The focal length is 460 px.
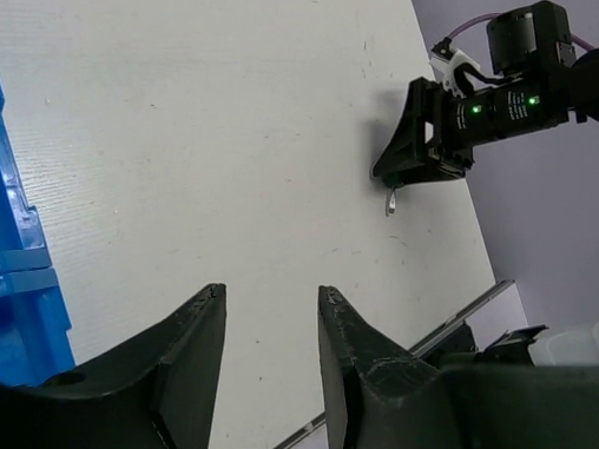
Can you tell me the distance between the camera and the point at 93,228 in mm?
365

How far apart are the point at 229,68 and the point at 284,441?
0.384 meters

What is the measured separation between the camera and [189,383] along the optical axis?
0.310ft

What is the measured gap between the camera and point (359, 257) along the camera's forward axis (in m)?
0.566

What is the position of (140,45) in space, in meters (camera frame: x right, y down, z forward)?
(-0.146, -0.165, 0.426)

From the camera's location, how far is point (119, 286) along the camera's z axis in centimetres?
37.0

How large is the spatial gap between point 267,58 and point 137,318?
32.2 centimetres

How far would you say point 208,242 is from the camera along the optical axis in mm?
432

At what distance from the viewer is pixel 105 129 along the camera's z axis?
0.389 m

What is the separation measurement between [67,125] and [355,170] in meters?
0.342

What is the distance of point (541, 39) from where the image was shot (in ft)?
1.495

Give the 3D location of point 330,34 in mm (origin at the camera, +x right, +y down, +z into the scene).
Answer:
(40, -247, 614)

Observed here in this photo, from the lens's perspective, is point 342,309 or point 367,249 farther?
point 367,249

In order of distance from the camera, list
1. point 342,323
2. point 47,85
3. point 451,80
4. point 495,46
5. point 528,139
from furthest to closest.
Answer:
point 528,139
point 451,80
point 495,46
point 47,85
point 342,323

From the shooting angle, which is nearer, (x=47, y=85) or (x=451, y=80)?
(x=47, y=85)

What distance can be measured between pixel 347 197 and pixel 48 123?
337mm

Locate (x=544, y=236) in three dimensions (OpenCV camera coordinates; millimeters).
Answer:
(406, 20, 774)

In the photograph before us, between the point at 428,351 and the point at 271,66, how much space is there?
41.1 cm

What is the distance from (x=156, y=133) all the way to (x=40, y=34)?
0.116 meters

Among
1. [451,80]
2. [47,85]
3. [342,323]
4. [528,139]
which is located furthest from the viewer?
[528,139]

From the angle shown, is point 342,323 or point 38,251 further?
point 38,251

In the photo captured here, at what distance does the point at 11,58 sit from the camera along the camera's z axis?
350 mm

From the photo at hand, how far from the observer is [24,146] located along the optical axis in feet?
1.127
